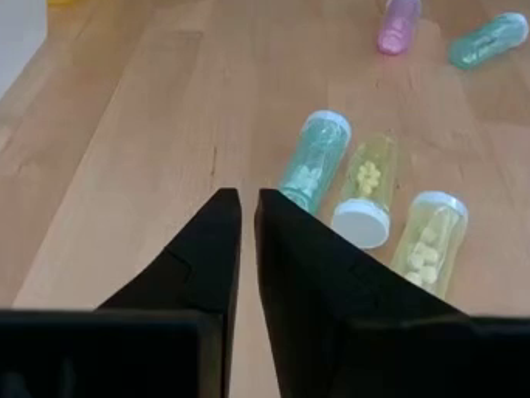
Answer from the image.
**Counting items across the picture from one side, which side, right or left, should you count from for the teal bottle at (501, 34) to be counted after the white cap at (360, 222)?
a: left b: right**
a: left

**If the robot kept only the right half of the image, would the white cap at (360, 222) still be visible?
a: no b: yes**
b: yes

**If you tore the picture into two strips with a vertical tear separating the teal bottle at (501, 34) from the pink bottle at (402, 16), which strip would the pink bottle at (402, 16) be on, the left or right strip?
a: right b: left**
b: left

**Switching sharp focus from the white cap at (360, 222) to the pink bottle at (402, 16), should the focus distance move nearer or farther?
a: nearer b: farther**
b: farther

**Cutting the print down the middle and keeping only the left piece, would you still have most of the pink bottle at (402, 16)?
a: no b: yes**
a: no

